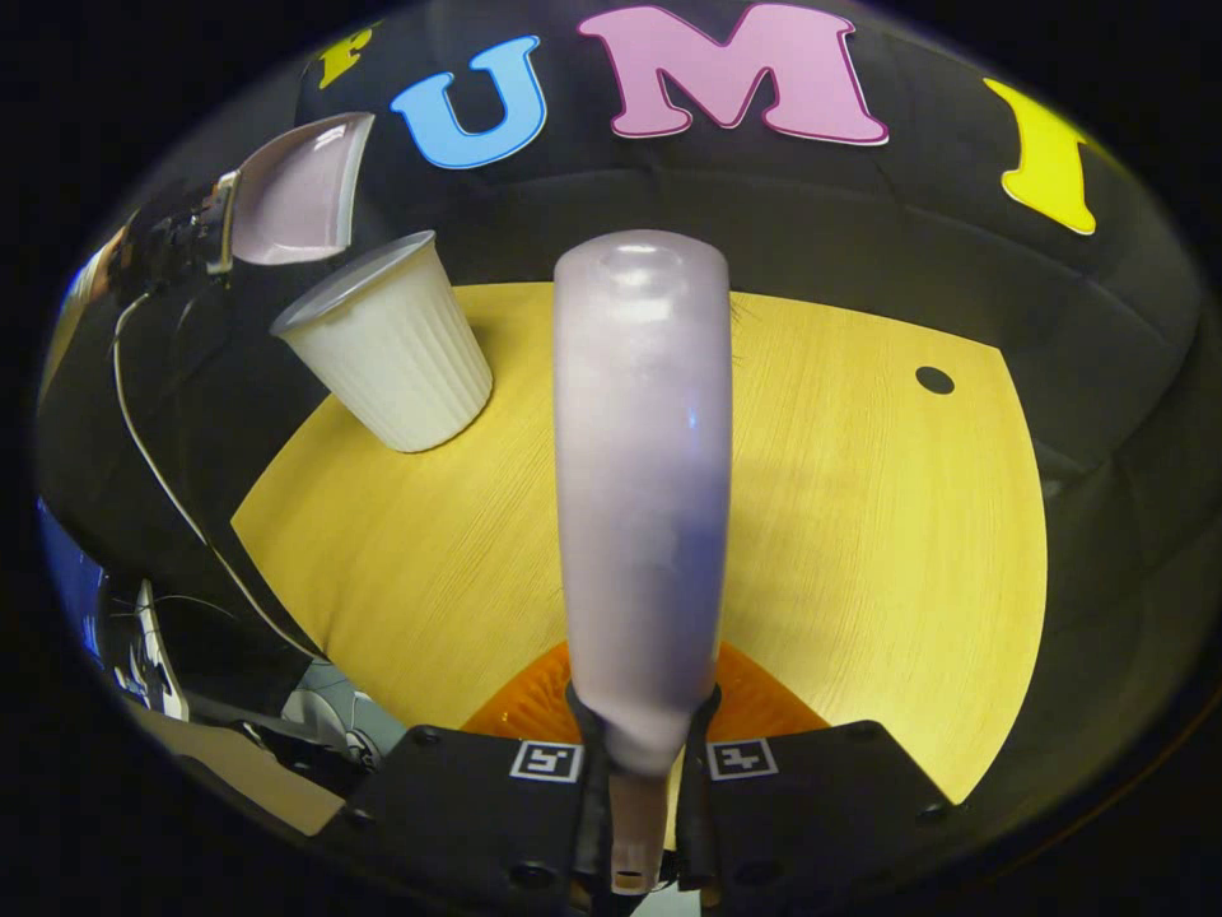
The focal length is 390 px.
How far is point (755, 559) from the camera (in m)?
0.23
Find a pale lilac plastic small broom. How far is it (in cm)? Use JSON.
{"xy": [643, 484], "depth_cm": 7.8}
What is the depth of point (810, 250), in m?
0.31
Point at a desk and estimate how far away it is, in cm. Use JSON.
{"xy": [871, 547], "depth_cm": 22.0}
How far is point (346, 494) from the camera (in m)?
0.33
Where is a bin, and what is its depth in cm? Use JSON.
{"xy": [388, 343], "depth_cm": 24.3}
